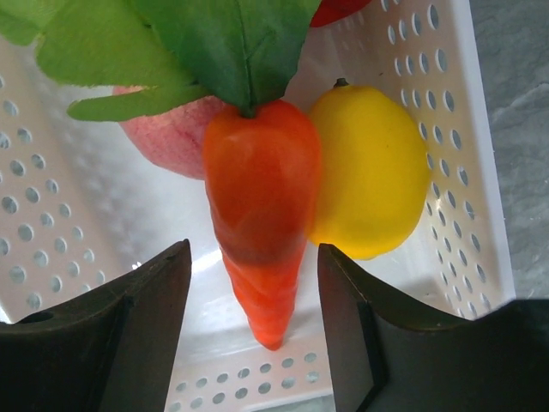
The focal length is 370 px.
3D dist the surface at 366,146 to the surface at 184,62 ... 8.3 cm
lens-to-surface at 184,62 distance ... 10.7 cm
depth at the surface at 465,179 ... 15.4 cm
the surface at 366,146 depth value ... 15.6 cm
the surface at 399,123 camera range ... 15.8 cm
the surface at 6,109 range from camera ... 18.6 cm
the surface at 533,277 depth (from camera) ... 23.6 cm
